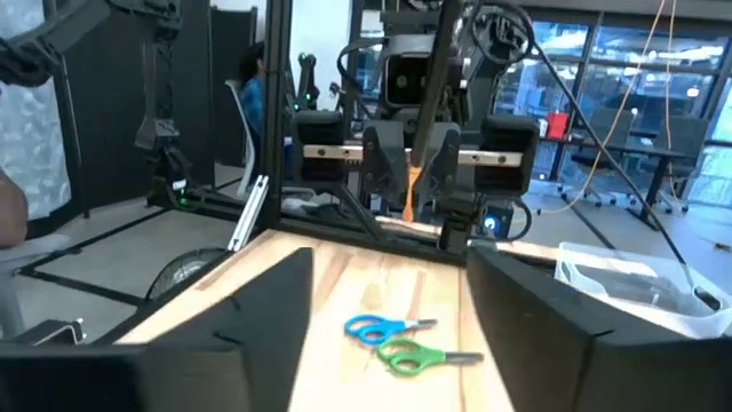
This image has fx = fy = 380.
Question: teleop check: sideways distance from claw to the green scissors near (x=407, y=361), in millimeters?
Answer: right 38

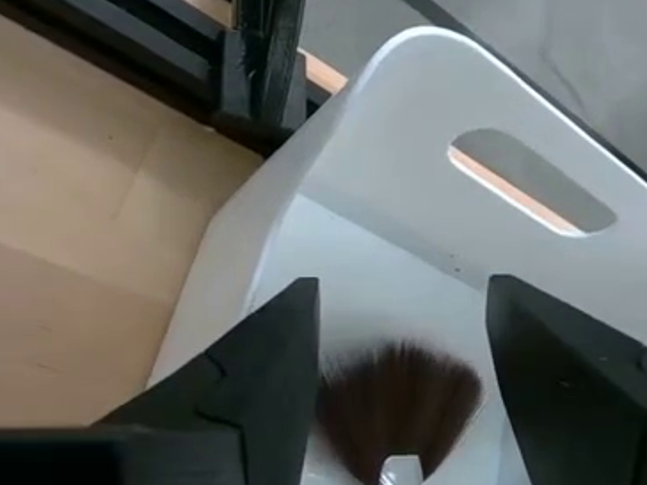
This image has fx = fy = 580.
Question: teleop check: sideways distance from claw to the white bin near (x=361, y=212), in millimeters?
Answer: left 11

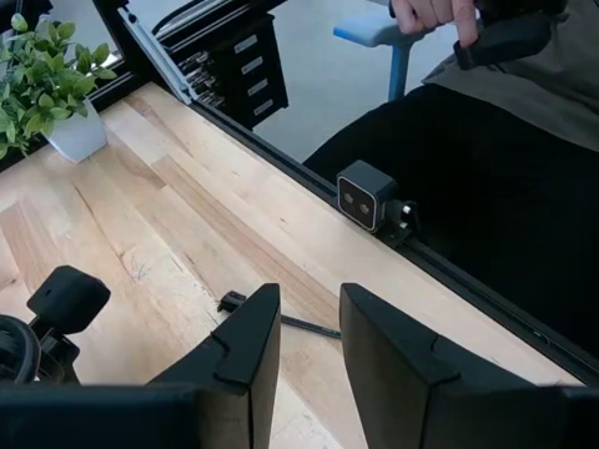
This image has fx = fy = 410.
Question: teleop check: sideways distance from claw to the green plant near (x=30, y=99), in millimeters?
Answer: left 271

